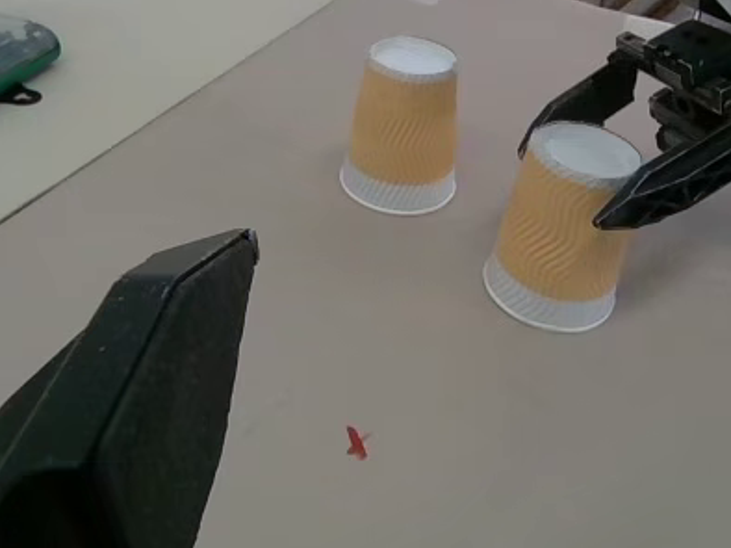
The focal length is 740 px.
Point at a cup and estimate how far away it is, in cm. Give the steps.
Pixel: (551, 272)
Endpoints: (538, 327), (589, 125)
Size in the image = √((589 − 538)² + (327 − 125)²) = 208 px
Physical size ≈ 10.0 cm
Depth = focal length × physical size / size in the image = 740 × 10.0 / 208 = 35.6 cm
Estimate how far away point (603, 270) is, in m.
0.347
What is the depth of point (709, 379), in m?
0.340
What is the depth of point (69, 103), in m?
0.469
